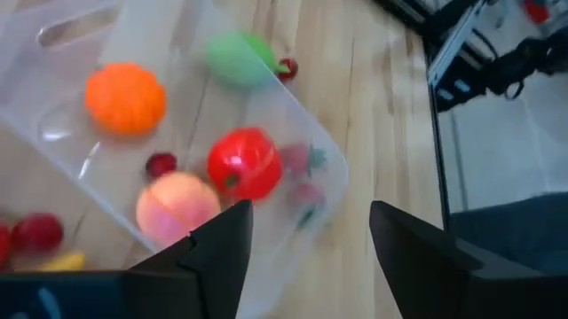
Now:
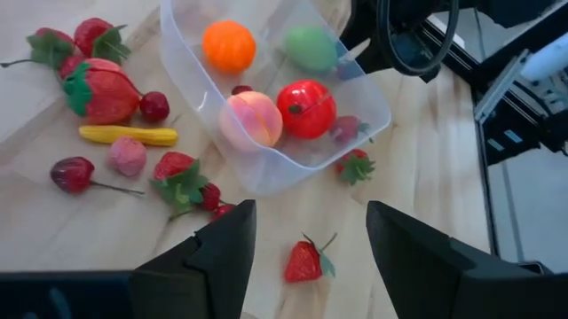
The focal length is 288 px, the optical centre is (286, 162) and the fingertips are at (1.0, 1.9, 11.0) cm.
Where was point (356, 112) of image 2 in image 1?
[304, 137]
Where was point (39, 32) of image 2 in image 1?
out of view
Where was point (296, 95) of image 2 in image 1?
[232, 165]
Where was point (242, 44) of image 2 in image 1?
[146, 103]
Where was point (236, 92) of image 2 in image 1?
[151, 176]
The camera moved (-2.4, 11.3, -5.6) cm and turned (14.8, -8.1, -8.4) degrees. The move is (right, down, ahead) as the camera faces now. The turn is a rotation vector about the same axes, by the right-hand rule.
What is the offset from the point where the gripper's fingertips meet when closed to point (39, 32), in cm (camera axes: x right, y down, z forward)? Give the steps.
Same point in image 1: out of view, so can't triangulate
Estimated depth ≈ 20.9 cm
Right of the camera ≈ -18.1 cm
Down from the camera ≈ -9.6 cm
Offset = (right, down, depth) − fingertips = (-18.1, -9.6, 20.9) − (1.0, 1.9, 11.0) = (-19.1, -11.5, 9.9) cm
If I closed now, would that point be between the fingertips? no
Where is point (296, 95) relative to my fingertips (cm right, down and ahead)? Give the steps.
Same point in image 1: (232, 165)
Lens distortion: small
Corrected for the turn = (232, 165) rotated by (-14.8, 8.1, 8.4) degrees = (267, 235)
Disparity in y = 235 − 95 = 140 px
Pixels from centre = 235 − 162 = 73 px
Depth = (focal length × move down − pixels from centre × move ahead) ÷ disparity = (288 × 11.3 − 73 × (-5.6)) ÷ 140 = (3254.4 − (-408.8)) ÷ 140 = 3663.2 ÷ 140 = 26.2 cm
Right of the camera = (x − centre x) × depth ÷ focal length = (296 − 286) × 26.2 ÷ 288 = 0.9 cm
Down from the camera = (y − centre y) × depth ÷ focal length = (95 − 162) × 26.2 ÷ 288 = -6.1 cm
Offset = (right, down, depth) − fingertips = (0.9, -6.1, 26.2) − (1.0, 1.9, 11.0) = (-0.1, -8.0, 15.2) cm
If I closed now, would that point be between the fingertips? no
